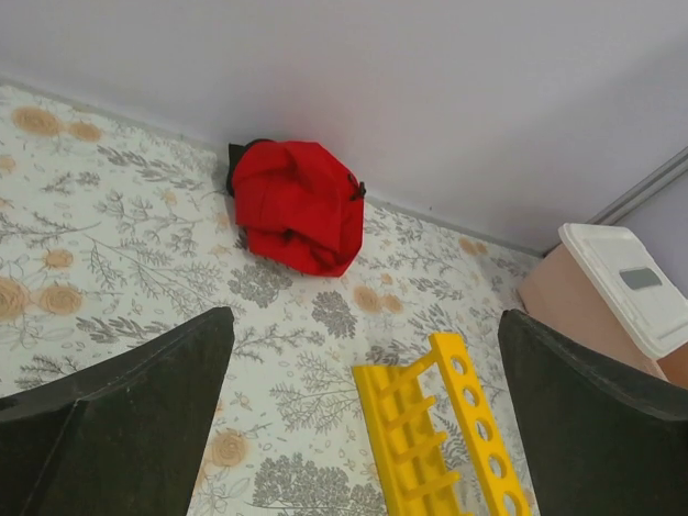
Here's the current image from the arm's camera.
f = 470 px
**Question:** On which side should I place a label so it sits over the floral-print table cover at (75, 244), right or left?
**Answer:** Left.

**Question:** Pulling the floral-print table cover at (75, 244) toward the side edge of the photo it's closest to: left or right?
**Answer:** Left.

